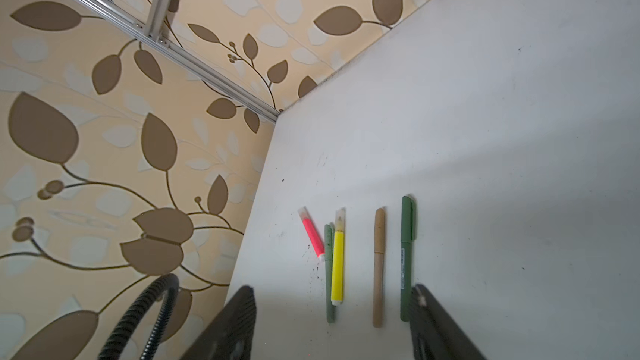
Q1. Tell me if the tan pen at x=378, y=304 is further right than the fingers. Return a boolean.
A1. true

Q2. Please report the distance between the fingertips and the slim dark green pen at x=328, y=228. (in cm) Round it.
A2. approximately 35 cm

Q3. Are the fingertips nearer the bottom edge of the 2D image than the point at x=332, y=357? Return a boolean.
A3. false

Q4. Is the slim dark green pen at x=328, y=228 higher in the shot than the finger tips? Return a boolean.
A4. true

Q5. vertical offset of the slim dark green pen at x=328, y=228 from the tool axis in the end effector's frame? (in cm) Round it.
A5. down: 21 cm

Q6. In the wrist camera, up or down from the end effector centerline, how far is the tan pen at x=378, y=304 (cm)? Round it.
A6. down: 21 cm

